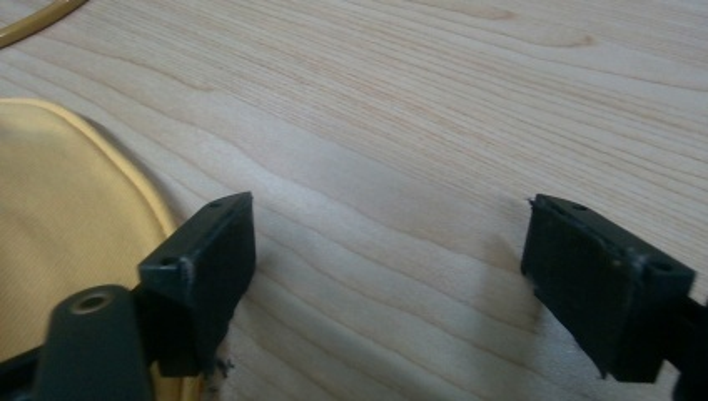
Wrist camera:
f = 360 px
From where this photo was taken, how far away is the surface at (496,380)? Give it in cm.
9.0 centimetres.

Determine whether the surface at (349,154) is positioned at a distance of less than 6 centimetres from the camera. (yes/no)
No.

Is the surface at (343,319) nearer the camera than the surface at (182,154), or is it the reverse?
The surface at (343,319).

How far is the surface at (204,238) from me, looking through this camera? Give it in cm.
7.0 centimetres.

